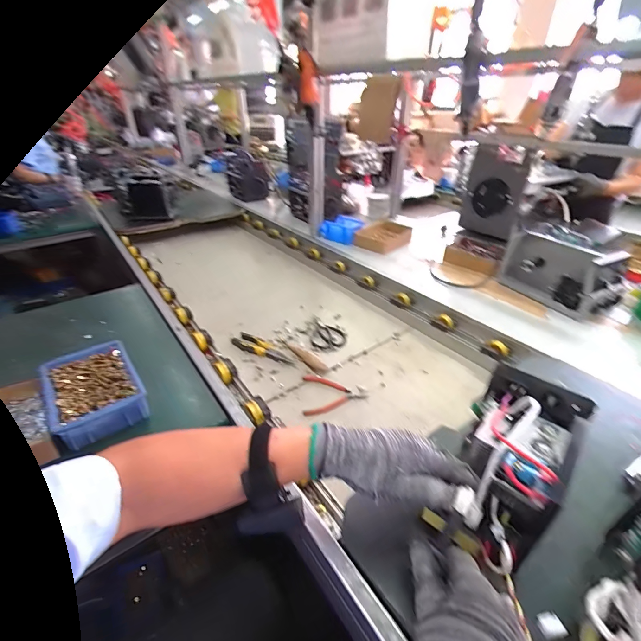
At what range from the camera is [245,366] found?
837 mm

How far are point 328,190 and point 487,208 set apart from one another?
26.78 inches

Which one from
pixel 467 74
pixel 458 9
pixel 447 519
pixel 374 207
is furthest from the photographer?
pixel 374 207

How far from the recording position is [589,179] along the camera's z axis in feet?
4.621

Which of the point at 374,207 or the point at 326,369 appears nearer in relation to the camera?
the point at 326,369

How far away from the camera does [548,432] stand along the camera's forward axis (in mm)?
393

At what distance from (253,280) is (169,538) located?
109.4 cm

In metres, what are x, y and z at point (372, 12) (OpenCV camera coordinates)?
(0.135, -0.798, 0.883)

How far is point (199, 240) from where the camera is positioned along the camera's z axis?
157.1 centimetres

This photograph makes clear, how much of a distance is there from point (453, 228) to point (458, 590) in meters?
1.364

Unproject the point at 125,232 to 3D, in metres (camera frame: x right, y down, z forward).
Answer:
(-0.779, -0.354, 1.364)

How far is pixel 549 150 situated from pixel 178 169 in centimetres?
215.8

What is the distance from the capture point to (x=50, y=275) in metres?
1.617

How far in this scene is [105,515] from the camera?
0.290m

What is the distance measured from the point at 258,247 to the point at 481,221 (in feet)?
3.151

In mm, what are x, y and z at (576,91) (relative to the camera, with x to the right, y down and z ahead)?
(1066, -954, 1421)

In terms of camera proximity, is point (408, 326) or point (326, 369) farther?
point (408, 326)

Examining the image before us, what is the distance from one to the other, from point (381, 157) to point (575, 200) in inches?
43.01

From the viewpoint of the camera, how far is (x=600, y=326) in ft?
2.741

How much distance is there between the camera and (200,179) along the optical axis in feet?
7.042

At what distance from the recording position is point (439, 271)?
109.8 cm

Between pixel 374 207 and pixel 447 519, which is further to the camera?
pixel 374 207

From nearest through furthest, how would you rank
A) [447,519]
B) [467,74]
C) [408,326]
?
[447,519], [467,74], [408,326]
